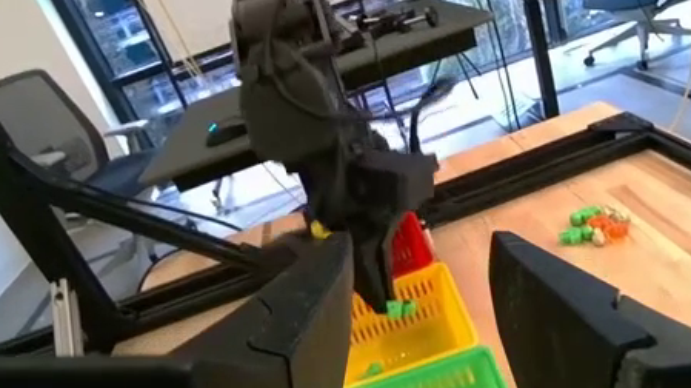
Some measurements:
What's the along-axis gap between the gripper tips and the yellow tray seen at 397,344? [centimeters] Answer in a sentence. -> The yellow tray seen at 397,344 lies ahead of the gripper tips, along the gripper axis, by 28.4 centimeters.
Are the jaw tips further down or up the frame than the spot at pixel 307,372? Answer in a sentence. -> In the frame, the jaw tips appear further up.
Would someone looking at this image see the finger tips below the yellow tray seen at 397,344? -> No.
